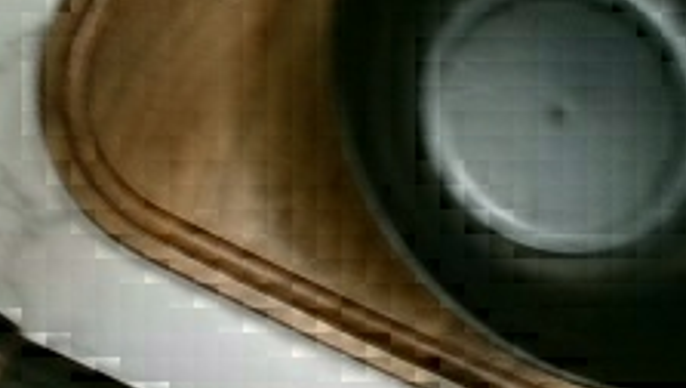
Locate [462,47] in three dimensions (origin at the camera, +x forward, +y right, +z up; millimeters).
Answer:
(309, 39, 47)

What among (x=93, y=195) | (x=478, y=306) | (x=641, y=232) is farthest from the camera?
(x=641, y=232)

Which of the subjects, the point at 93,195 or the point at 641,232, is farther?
the point at 641,232

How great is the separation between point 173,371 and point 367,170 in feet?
0.34

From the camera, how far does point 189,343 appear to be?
0.30 m

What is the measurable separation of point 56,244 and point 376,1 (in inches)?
5.01

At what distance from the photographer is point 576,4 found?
31.6cm

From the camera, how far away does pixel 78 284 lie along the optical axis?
300 mm

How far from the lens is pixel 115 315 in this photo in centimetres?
30.0

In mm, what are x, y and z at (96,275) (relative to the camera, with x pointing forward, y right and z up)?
(301, -79, -26)

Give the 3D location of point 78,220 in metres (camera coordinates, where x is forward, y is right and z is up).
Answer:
(0.302, -0.085, -0.009)

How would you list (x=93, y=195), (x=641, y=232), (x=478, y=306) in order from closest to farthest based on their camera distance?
(x=478, y=306) < (x=93, y=195) < (x=641, y=232)

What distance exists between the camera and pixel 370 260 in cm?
30.2

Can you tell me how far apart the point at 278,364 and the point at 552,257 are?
0.304ft

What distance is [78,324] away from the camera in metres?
0.30

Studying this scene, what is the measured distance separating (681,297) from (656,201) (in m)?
0.04

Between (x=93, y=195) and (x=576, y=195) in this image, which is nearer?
(x=93, y=195)

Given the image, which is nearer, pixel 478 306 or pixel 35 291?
pixel 478 306

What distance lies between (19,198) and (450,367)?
14.7 centimetres

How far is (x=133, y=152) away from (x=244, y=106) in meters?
0.04

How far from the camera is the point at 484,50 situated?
1.020ft

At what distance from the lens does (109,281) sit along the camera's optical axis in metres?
0.30

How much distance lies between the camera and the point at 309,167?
301 mm
